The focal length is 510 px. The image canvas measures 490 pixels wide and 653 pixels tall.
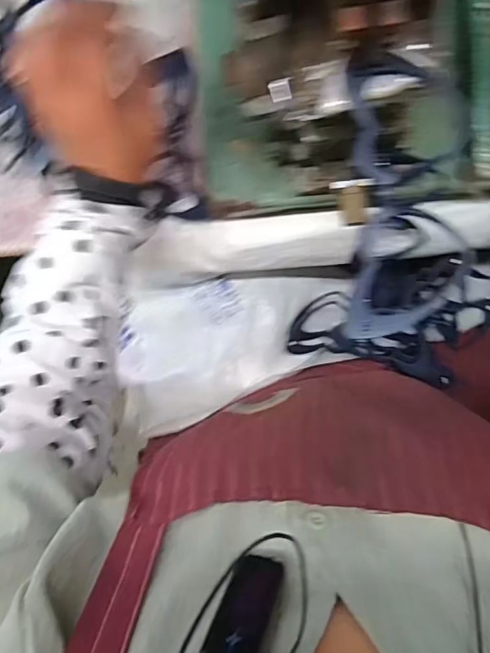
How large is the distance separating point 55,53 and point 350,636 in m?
0.339

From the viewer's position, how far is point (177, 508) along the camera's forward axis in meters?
0.276

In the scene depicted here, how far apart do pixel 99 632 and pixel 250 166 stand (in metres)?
0.342

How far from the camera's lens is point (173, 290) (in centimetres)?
55.5

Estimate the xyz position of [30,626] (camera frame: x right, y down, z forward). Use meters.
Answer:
(-0.088, 0.122, 0.203)

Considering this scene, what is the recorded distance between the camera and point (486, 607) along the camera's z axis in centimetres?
22.4

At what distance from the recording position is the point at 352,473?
0.932ft

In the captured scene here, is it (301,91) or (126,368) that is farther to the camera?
(126,368)

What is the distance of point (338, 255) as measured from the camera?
476 mm

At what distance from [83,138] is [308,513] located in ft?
0.858

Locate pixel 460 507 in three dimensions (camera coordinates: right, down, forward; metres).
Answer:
(0.111, 0.093, 0.262)

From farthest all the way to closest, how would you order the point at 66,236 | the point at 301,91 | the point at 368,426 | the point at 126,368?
the point at 126,368 > the point at 66,236 > the point at 368,426 > the point at 301,91

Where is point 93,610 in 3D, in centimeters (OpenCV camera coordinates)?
(-6.9, 13.0, 22.9)

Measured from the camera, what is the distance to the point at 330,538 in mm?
257

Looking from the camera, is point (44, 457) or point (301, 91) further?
point (44, 457)

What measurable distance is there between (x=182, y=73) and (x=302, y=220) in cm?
17.2

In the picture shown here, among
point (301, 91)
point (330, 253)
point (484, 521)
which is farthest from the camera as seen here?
point (330, 253)

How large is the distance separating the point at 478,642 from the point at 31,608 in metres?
0.187

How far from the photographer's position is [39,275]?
35.4 centimetres

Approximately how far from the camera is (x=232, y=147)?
42.9cm

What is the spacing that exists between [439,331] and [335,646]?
1.290ft

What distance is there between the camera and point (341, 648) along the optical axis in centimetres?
21.7

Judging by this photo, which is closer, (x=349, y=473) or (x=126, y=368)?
(x=349, y=473)
